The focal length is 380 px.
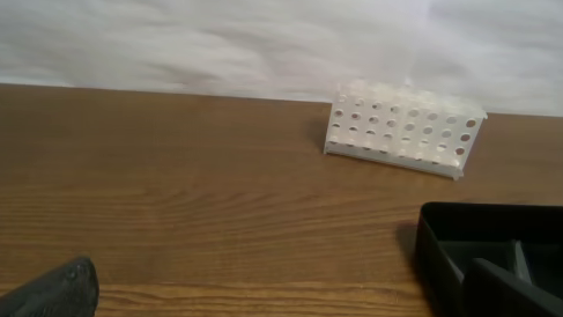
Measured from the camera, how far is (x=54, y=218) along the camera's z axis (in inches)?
13.95

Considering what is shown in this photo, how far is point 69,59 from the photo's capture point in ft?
1.903

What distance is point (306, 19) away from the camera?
571mm

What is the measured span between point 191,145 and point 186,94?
0.544ft

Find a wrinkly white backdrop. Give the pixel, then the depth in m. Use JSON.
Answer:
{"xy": [146, 4], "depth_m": 0.542}

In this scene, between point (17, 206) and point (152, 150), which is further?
point (152, 150)

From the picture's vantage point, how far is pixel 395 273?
340mm

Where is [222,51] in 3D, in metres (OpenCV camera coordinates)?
(-0.094, -0.171, 0.590)

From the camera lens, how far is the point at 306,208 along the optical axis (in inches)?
15.88

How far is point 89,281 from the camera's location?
0.315ft

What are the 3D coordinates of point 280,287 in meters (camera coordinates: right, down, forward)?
(-0.001, 0.107, 0.315)

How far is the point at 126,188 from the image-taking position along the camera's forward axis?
0.402 m

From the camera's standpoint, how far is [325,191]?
433mm

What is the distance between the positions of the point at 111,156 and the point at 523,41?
665mm

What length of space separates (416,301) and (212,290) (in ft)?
0.554

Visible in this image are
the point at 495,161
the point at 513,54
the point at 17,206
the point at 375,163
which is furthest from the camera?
the point at 513,54

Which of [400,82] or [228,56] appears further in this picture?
[400,82]

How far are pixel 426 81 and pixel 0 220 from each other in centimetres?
62.4
